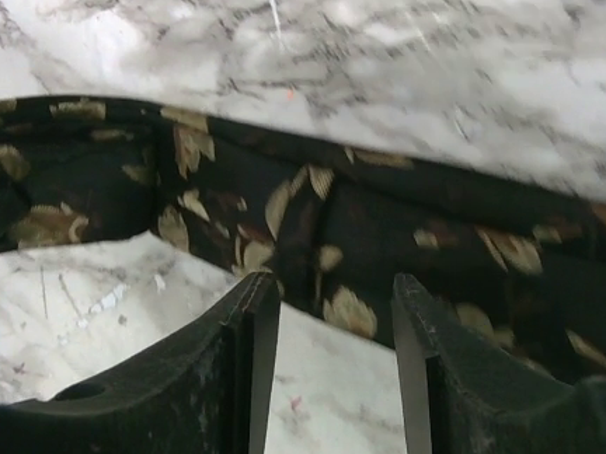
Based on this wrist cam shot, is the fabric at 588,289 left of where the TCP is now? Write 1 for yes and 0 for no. 0
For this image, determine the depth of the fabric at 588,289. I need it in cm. 15.4
